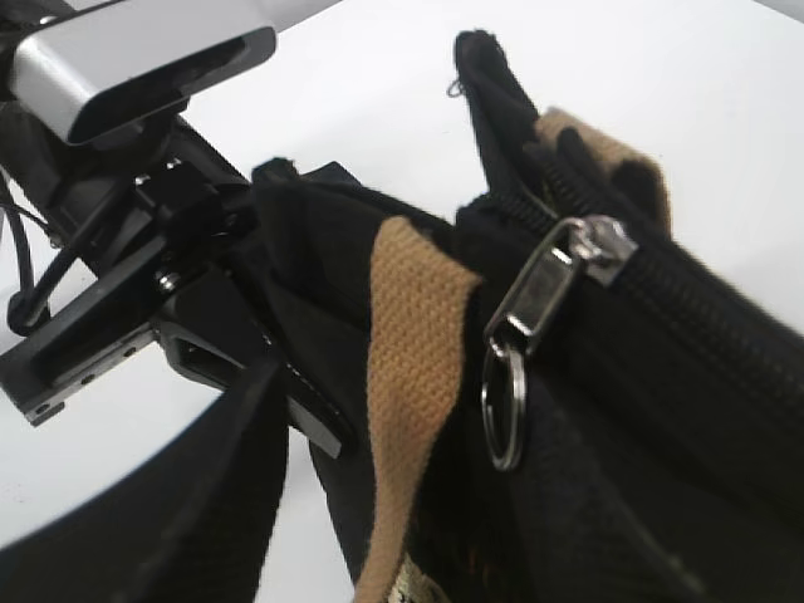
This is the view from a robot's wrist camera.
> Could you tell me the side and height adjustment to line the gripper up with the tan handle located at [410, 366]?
Right by 0.1 inches, up by 0.1 inches
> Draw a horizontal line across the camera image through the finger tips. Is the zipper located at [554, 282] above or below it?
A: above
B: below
A
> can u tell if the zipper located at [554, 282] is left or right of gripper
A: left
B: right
B
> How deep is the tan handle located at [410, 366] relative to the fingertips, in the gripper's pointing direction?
0.5 inches
